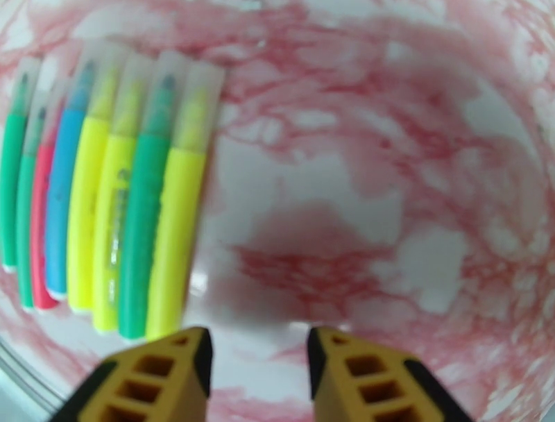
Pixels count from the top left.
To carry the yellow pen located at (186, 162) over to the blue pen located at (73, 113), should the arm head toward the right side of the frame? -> no
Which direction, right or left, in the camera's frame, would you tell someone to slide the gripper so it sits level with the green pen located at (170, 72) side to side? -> left
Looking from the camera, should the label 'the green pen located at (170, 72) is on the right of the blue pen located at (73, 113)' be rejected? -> no
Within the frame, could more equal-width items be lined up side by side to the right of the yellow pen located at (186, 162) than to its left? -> yes
